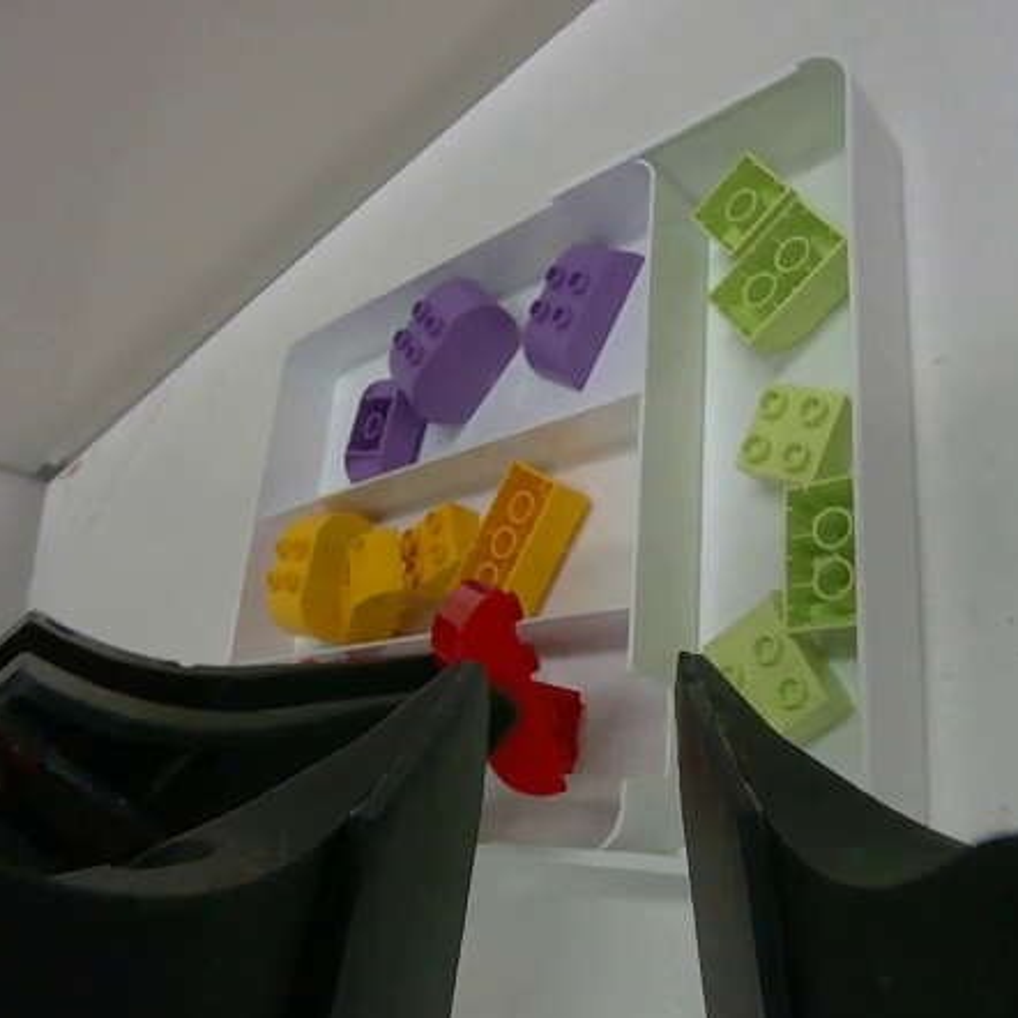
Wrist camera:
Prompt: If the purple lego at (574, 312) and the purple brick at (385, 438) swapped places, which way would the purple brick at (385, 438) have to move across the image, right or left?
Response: Right.

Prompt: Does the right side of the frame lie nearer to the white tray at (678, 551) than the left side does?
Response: Yes.

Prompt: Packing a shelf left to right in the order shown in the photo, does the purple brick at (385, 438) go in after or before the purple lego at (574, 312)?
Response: Before.

